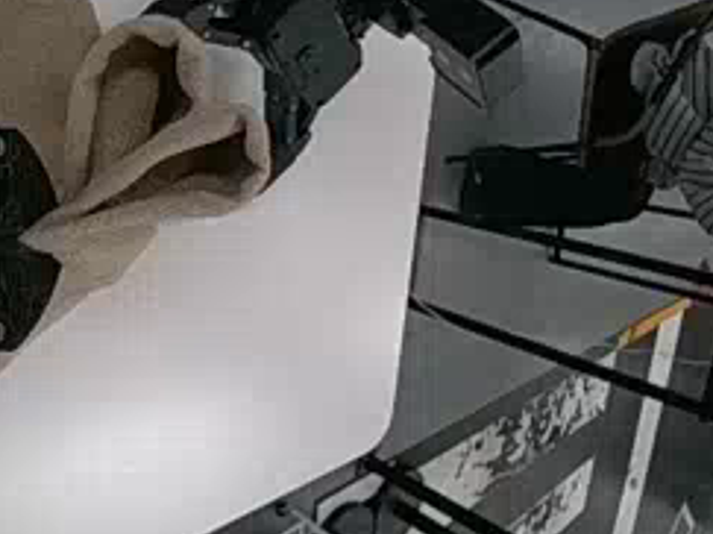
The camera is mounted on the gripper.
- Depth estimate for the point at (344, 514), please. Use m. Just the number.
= 2.22
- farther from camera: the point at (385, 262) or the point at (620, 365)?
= point at (620, 365)
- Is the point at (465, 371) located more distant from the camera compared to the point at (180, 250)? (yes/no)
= yes
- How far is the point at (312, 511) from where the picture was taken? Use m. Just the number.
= 2.09
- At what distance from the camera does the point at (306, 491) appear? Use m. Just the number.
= 2.03
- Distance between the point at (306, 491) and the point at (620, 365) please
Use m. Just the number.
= 2.94
